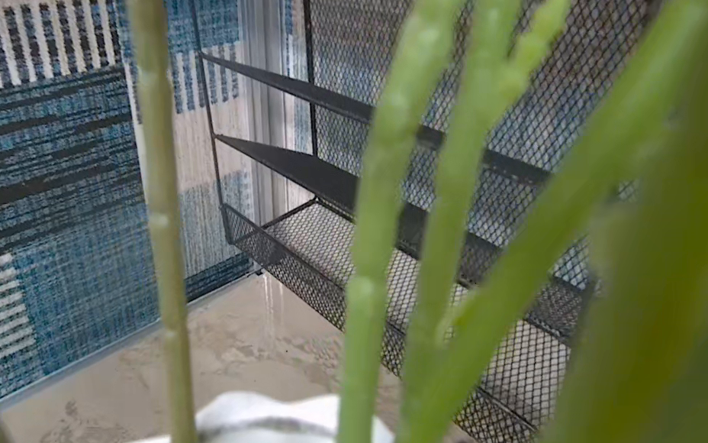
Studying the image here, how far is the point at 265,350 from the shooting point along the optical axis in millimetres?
504

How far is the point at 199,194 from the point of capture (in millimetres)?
582

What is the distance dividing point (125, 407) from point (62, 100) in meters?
0.266

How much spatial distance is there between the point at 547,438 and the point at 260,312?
0.505m

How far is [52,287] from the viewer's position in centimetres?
48.6

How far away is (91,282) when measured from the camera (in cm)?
51.8

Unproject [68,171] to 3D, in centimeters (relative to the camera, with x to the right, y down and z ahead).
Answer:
(-28.0, -4.5, 46.0)

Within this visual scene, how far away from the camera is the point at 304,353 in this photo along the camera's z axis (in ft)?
1.648

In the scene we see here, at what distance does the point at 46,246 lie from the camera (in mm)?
467

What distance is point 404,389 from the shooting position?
0.070 metres

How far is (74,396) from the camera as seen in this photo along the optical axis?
43.6 cm

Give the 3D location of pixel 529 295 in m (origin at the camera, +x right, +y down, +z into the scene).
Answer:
(0.019, 0.007, 0.062)

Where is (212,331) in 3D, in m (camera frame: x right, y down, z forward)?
(-0.149, 0.106, 0.521)

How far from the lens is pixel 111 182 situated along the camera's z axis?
1.628 feet
